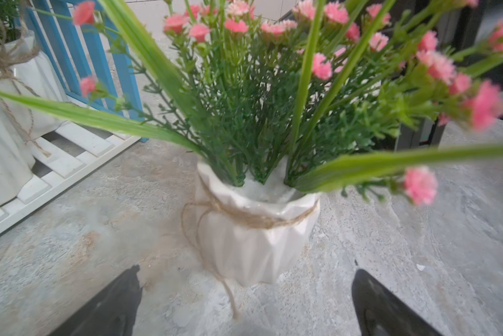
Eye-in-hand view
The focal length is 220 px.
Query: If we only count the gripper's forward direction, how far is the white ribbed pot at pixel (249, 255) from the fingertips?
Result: Roughly 0.025 meters ahead of the tips.
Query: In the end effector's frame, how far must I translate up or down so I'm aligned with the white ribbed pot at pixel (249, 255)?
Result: You'd move 0.022 meters down.
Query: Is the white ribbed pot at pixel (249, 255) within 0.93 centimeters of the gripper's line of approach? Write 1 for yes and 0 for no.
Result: 0
